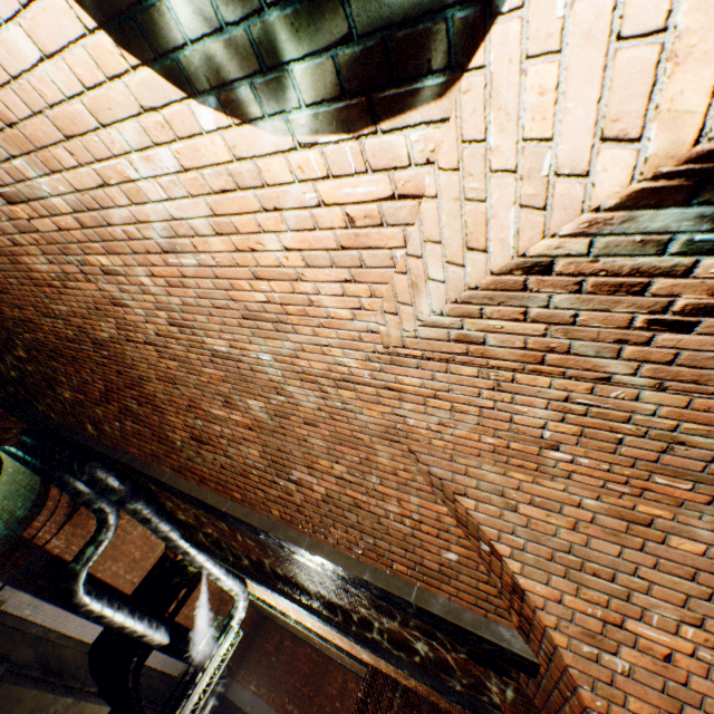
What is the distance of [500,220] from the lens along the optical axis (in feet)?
3.38

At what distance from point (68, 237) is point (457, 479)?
314 cm

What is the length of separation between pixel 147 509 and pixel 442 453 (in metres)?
9.53

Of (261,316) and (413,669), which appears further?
(413,669)

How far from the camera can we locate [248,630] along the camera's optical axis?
20.0 metres

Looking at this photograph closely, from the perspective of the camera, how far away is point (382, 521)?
3166mm

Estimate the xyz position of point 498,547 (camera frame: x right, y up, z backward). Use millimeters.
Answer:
(938, -1264, -2373)

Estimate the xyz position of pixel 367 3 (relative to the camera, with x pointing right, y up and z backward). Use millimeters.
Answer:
(25, 846, -855)

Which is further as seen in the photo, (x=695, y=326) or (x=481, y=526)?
(x=481, y=526)

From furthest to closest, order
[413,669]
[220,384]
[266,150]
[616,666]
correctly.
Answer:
1. [413,669]
2. [220,384]
3. [616,666]
4. [266,150]

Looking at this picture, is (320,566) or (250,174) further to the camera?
(320,566)

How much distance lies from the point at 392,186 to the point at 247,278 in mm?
1078

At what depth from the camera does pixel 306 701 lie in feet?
59.5

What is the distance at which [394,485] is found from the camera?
2.83 m

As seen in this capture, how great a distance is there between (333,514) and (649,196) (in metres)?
3.47

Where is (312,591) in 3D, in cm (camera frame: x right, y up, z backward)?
(-93, -498, -757)

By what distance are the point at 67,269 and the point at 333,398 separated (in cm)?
247

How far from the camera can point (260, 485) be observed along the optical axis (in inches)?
157

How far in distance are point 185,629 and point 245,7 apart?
850 inches

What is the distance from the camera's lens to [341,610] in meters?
7.30

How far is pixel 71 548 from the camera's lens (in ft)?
38.5

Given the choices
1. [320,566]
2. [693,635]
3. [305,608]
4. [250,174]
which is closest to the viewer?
[250,174]

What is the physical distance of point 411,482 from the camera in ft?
8.86
